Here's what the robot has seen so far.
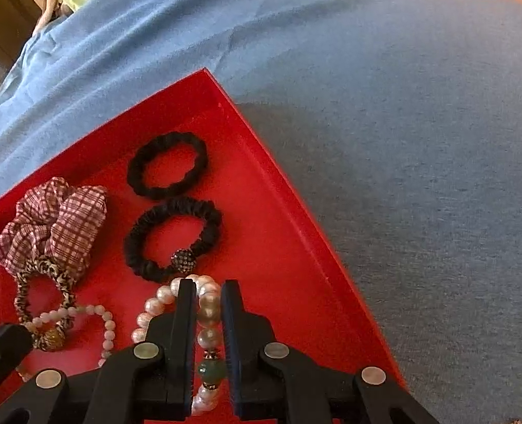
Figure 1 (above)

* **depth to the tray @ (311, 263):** 0.155 meters
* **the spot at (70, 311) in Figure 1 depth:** 0.155 meters
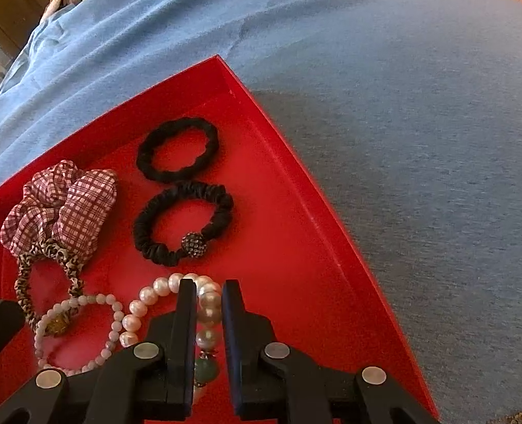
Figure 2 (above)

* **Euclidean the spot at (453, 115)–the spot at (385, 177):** 0.075 meters
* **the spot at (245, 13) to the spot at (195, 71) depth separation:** 0.079 meters
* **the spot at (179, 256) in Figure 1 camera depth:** 0.160 meters
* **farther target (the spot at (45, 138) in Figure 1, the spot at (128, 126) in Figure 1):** the spot at (45, 138) in Figure 1
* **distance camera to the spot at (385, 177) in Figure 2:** 0.169 meters
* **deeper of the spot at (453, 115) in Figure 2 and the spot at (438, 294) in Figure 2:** the spot at (453, 115) in Figure 2
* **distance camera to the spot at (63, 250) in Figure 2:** 0.158 meters
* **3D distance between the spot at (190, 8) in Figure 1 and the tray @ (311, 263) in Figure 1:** 0.320 meters
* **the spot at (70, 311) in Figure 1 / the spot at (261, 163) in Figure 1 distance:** 0.145 meters
